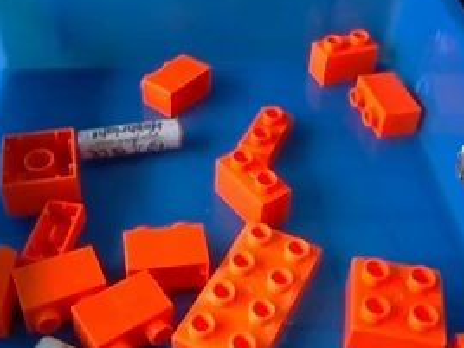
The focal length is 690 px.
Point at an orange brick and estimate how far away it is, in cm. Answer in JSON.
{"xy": [231, 329], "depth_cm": 22.4}
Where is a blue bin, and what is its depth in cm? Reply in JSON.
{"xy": [32, 44], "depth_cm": 35.1}
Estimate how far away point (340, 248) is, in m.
0.262
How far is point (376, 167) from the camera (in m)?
0.298
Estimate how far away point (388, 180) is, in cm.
29.1
